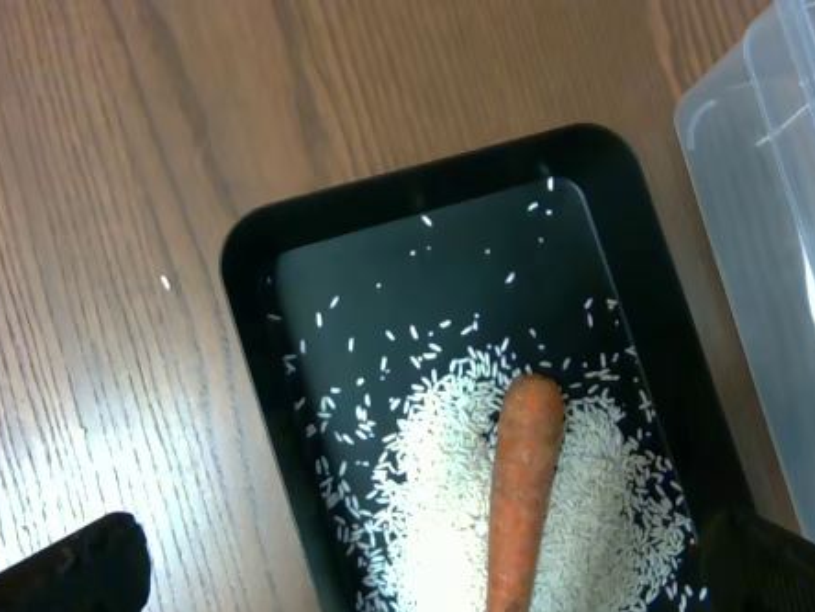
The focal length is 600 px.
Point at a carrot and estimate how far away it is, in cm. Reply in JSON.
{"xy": [533, 405], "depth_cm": 26.0}
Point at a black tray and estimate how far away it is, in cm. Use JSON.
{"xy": [340, 239], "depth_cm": 28.1}
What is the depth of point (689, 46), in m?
0.319
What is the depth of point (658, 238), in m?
0.266
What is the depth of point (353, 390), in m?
0.275
